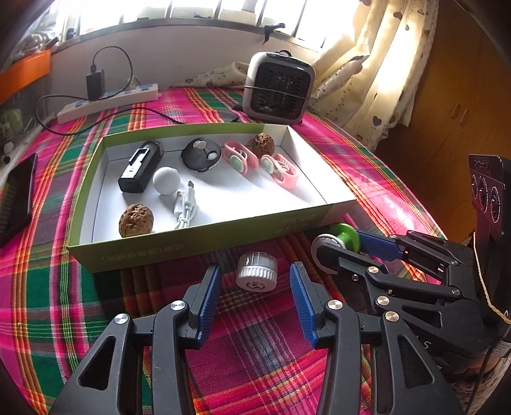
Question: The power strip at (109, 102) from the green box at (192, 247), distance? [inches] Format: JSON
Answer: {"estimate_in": 16}

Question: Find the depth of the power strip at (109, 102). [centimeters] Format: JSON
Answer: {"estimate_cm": 28}

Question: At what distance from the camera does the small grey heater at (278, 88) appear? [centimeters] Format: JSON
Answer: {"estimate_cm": 28}

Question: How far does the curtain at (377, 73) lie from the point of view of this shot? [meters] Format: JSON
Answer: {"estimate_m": 0.51}

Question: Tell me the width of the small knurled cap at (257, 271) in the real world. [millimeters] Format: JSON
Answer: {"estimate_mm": 26}

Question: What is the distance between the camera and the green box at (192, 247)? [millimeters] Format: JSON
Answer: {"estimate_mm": 128}

